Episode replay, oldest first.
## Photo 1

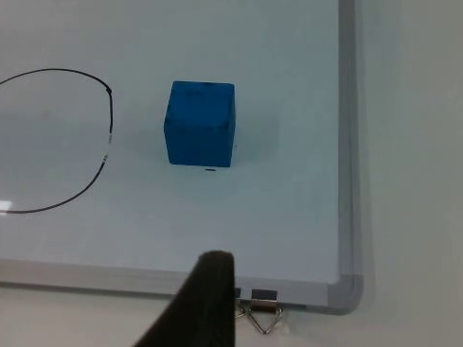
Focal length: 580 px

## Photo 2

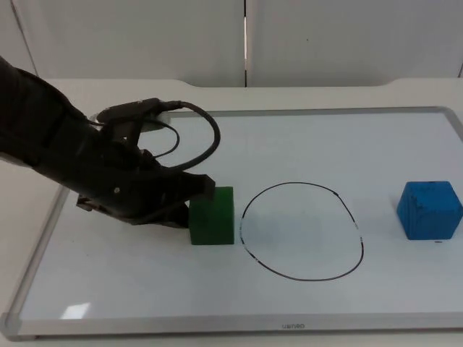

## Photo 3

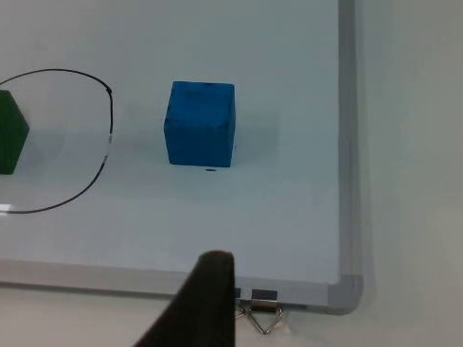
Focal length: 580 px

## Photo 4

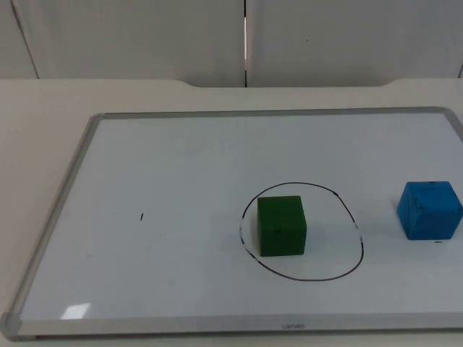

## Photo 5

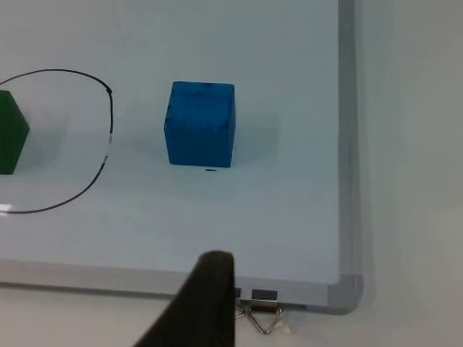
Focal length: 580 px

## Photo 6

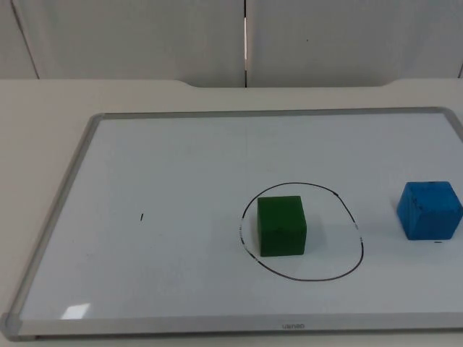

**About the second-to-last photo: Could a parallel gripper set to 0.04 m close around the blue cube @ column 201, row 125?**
no

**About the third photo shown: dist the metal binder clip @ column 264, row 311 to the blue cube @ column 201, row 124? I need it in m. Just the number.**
0.142

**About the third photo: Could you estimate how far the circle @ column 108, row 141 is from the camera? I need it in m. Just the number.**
0.487

